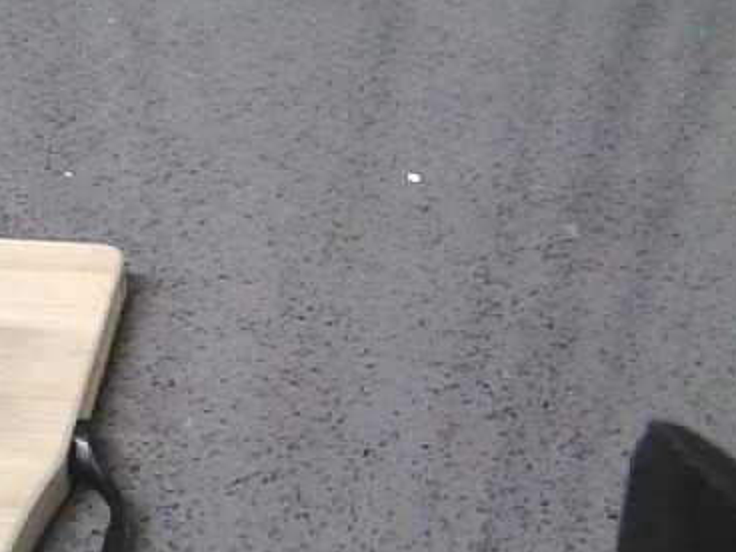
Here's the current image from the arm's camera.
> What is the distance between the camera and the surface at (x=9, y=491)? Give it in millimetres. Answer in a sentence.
In camera coordinates, the surface at (x=9, y=491) has a depth of 274 millimetres.
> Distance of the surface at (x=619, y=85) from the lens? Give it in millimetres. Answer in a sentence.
Measured from the camera, the surface at (x=619, y=85) is 511 millimetres away.
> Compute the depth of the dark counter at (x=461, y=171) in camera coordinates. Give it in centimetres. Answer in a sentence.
Along the camera's viewing axis, the dark counter at (x=461, y=171) is 44.2 centimetres out.
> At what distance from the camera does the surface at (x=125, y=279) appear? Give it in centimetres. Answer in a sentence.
From the viewpoint of this photo, the surface at (x=125, y=279) is 35.3 centimetres away.
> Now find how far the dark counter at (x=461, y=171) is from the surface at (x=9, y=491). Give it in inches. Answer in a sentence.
The surface at (x=9, y=491) and the dark counter at (x=461, y=171) sit about 9.7 inches from each other.
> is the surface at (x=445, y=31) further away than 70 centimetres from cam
No.
